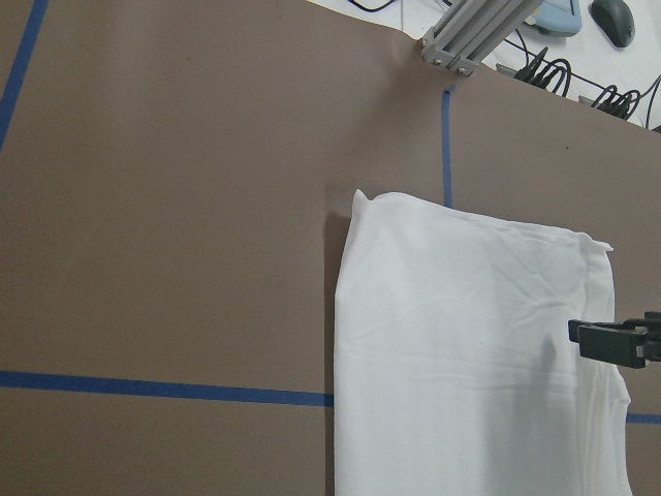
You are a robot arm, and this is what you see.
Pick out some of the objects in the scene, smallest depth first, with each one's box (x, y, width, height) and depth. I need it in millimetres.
- white cloth: [335, 191, 296, 305]; 439 mm
- black computer mouse: [589, 0, 46, 48]; 910 mm

